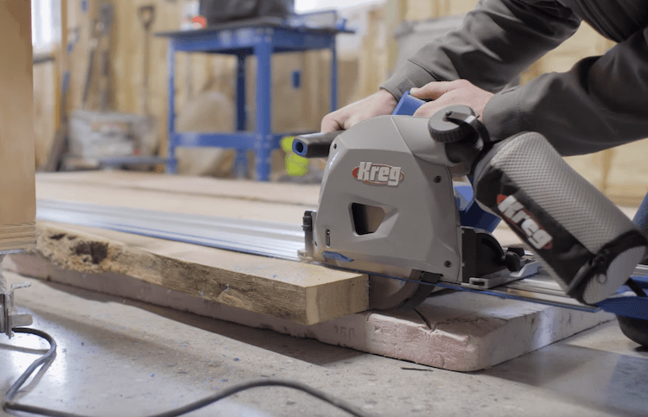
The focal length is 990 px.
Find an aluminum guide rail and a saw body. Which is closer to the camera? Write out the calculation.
Aluminum guide rail: at (181, 228), depth ≈ 166.9 cm
Saw body: at (401, 216), depth ≈ 124.2 cm
Compare the depths: 124.2 < 166.9
Closer: saw body
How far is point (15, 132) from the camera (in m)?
1.236
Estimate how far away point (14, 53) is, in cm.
121.8
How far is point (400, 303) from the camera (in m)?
1.326
